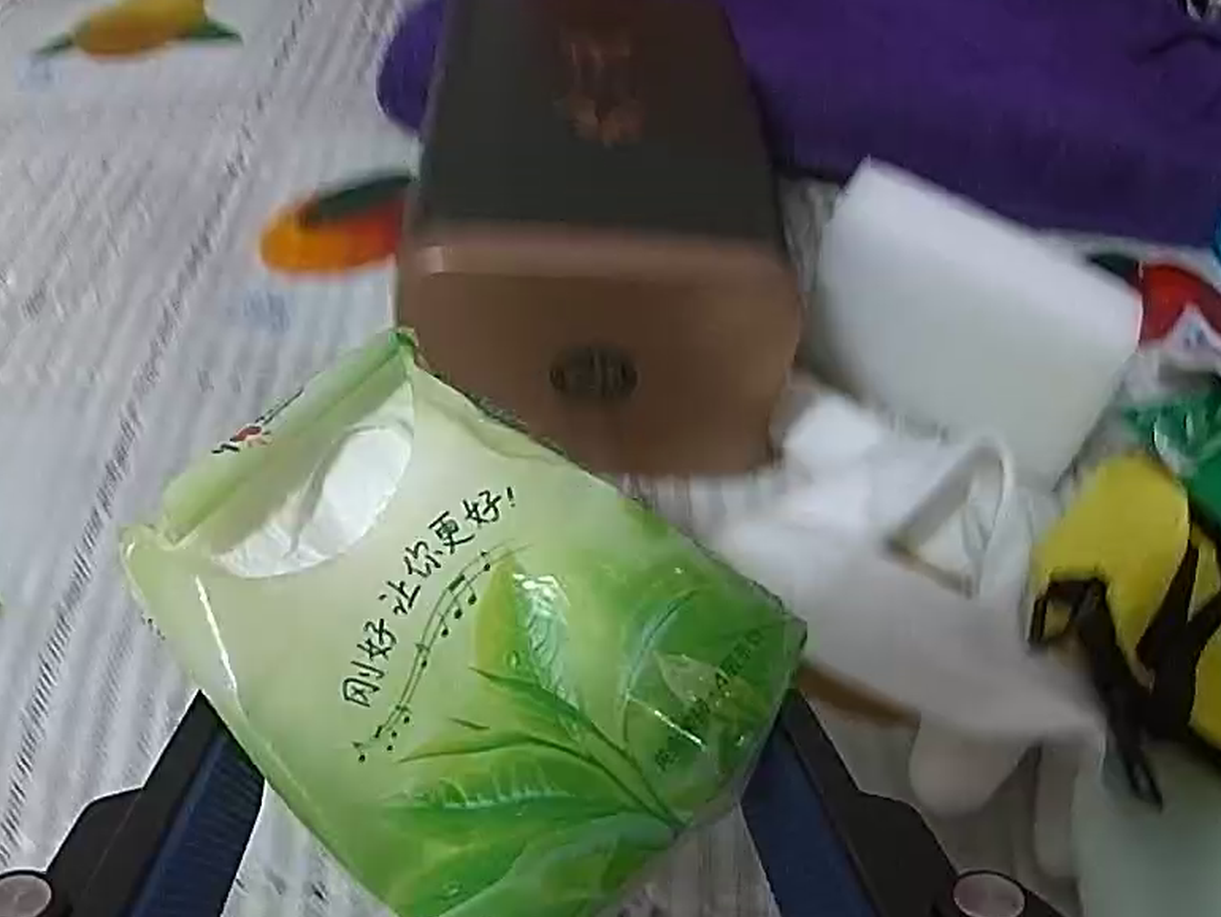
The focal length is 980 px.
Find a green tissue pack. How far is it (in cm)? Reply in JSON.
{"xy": [476, 662], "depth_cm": 9.2}
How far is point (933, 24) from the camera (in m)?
0.367
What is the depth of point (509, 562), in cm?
9.5
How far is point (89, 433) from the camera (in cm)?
22.9
